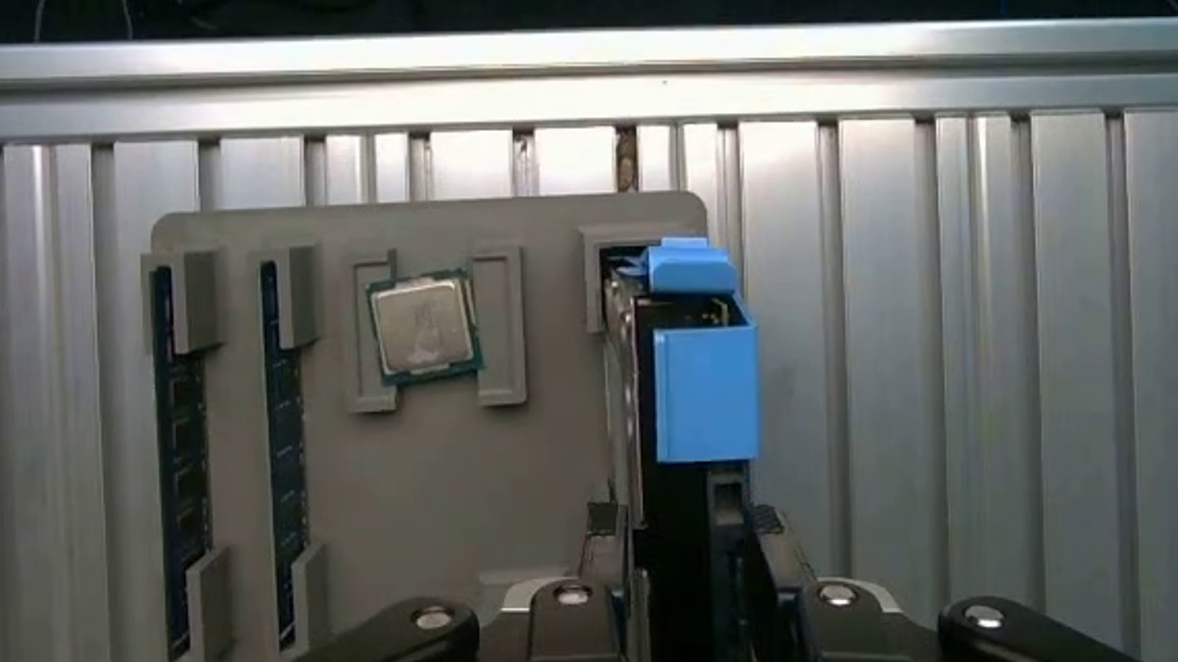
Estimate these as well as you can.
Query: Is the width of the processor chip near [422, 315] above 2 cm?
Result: yes
